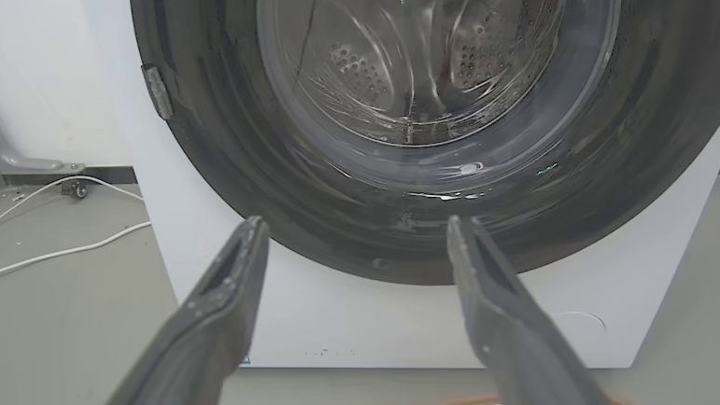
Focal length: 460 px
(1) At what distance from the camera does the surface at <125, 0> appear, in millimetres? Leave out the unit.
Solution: 391
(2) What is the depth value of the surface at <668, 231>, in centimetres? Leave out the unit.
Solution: 50.2
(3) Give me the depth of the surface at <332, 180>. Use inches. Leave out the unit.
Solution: 18.1
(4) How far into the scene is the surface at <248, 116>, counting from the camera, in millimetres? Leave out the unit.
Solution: 426
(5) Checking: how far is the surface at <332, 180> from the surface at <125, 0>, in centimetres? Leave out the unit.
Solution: 24.0
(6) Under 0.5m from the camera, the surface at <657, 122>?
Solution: yes
